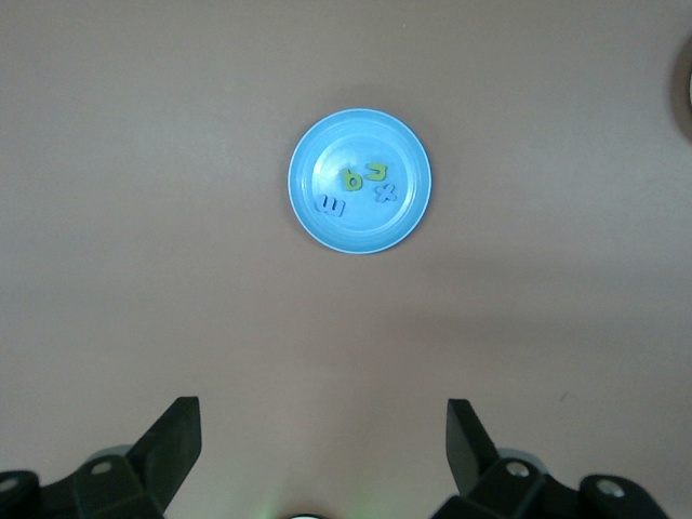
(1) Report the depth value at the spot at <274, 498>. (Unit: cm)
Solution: 68.9 cm
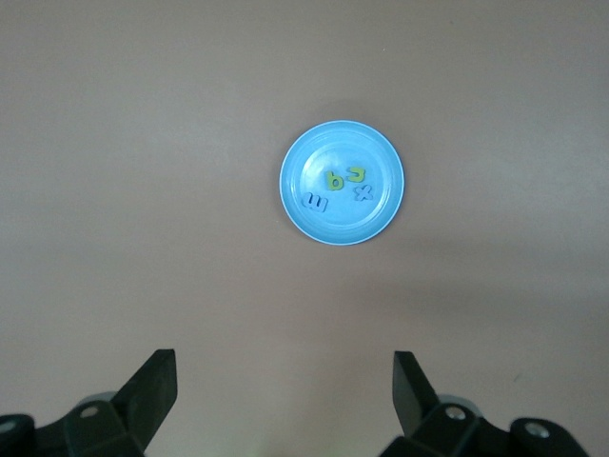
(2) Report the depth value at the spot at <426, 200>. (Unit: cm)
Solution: 61.1 cm
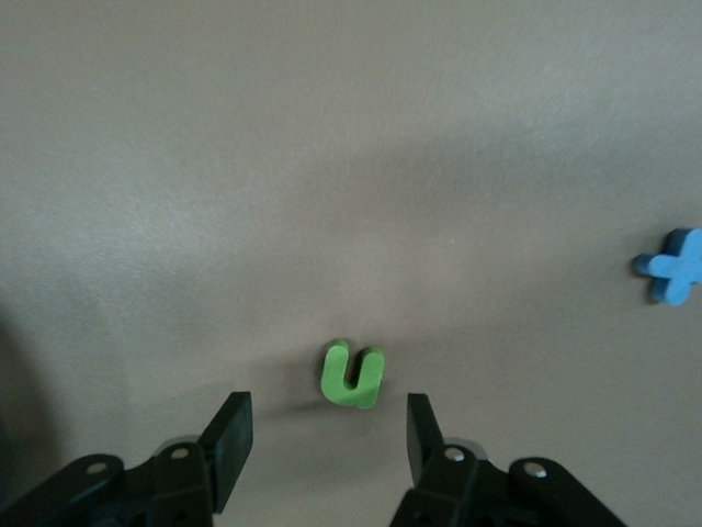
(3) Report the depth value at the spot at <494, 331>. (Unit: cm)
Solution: 17.1 cm
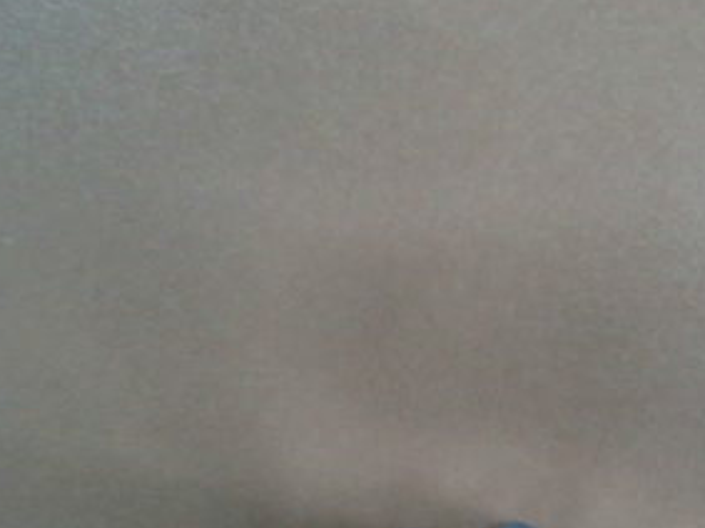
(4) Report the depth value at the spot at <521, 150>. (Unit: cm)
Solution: 13.7 cm
